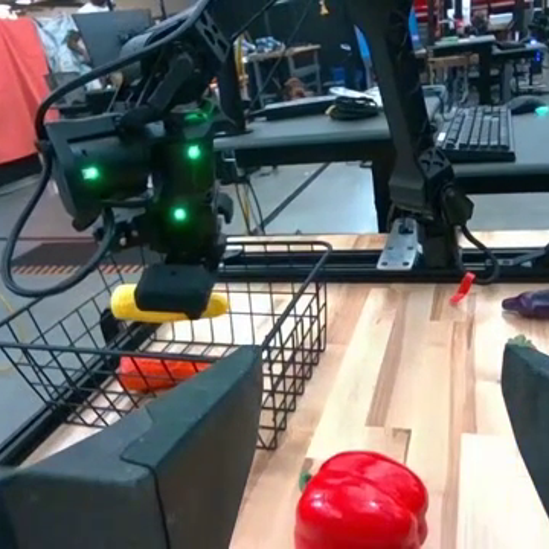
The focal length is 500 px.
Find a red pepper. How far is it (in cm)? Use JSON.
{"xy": [360, 511], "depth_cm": 30.1}
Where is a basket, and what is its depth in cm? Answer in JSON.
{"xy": [86, 366], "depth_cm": 54.6}
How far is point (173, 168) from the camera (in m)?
0.412
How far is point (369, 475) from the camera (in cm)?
32.2
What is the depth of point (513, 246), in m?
0.741
